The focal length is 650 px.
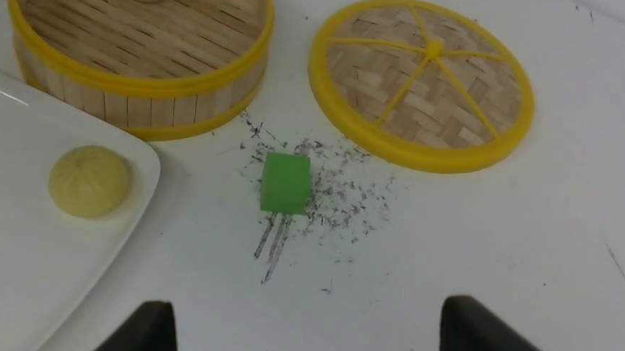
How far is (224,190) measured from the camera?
0.521 m

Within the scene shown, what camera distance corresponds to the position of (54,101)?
515 mm

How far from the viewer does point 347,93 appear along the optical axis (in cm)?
58.9

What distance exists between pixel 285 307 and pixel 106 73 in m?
0.221

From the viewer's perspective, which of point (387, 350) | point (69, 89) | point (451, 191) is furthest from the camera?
point (451, 191)

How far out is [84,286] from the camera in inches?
17.46

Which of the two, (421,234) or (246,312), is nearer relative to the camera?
(246,312)

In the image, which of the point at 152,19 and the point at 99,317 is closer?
the point at 99,317

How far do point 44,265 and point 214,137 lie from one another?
0.176 meters

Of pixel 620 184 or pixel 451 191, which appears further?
pixel 620 184

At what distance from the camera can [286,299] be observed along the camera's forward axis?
472mm

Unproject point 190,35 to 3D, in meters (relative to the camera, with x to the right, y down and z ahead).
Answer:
(-0.111, -0.128, 0.586)

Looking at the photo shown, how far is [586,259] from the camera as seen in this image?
0.550 m

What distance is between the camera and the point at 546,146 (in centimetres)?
62.5

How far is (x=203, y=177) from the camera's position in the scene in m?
0.524

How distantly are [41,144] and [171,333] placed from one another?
0.439m

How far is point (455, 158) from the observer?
57.0 centimetres

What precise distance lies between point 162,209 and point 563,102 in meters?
0.420

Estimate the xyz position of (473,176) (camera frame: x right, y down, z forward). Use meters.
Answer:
(0.143, 0.001, 0.585)

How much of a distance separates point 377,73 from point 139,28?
0.221 m

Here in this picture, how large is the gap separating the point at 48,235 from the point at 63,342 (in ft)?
0.270

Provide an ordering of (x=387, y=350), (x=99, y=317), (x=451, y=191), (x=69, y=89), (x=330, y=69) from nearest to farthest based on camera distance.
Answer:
(x=99, y=317) → (x=387, y=350) → (x=69, y=89) → (x=451, y=191) → (x=330, y=69)

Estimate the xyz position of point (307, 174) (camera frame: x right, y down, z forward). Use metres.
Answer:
(-0.004, -0.001, 0.503)
